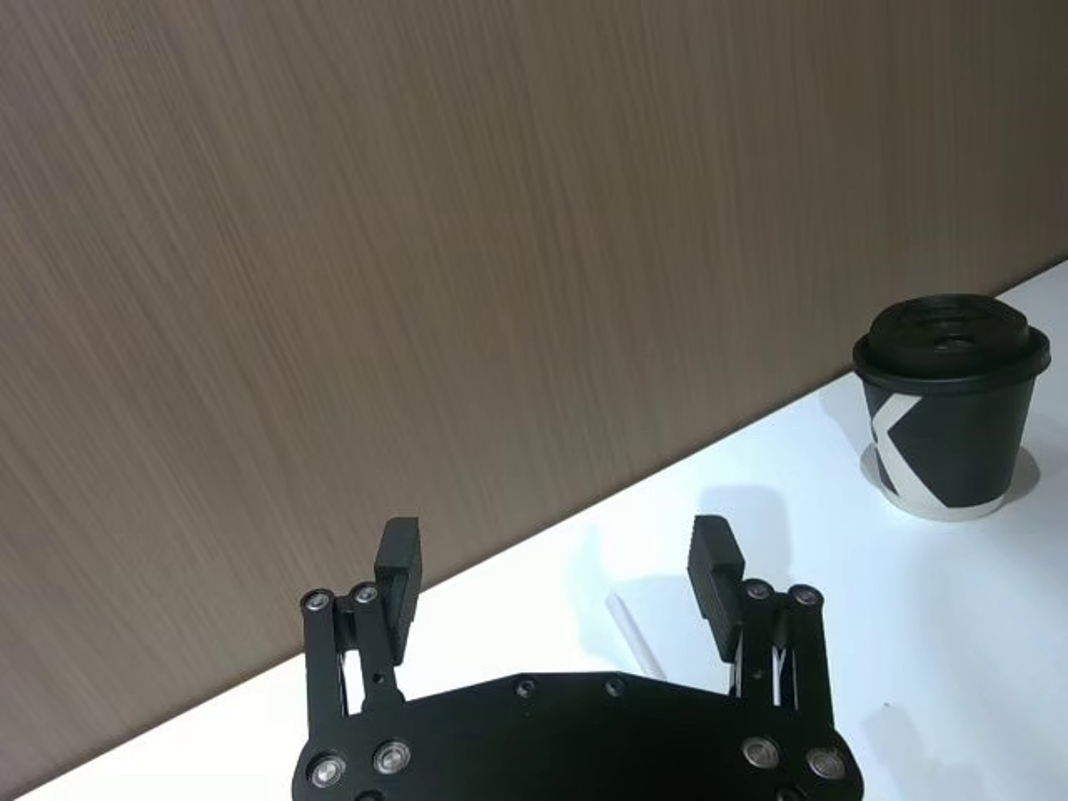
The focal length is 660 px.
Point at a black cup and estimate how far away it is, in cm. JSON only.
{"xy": [947, 366], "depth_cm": 32.1}
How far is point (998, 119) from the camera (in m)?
0.546
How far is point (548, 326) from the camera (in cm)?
42.0
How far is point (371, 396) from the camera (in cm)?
38.3
